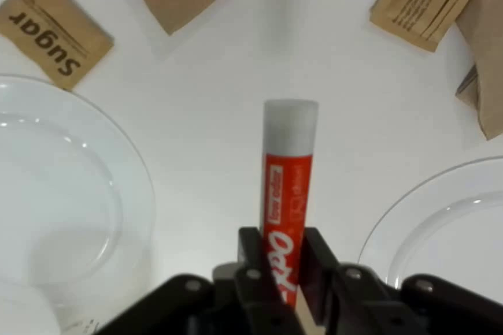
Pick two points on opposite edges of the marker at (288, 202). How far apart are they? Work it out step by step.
True size ≈ 1.5 cm
Opposite edges: (262, 200), (307, 204)
Size in the image = √((307 − 262)² + (204 − 200)²) = 45 px
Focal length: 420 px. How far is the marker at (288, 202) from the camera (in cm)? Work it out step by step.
Depth = focal length × true size ÷ size in the image = 420 × 1.5 ÷ 45 = 14.0 cm
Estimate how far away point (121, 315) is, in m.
0.106
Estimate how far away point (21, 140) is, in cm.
28.8
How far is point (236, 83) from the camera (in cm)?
27.4
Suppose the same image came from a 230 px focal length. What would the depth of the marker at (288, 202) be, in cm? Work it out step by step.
Depth = focal length × true size ÷ size in the image = 230 × 1.5 ÷ 45 = 7.7 cm
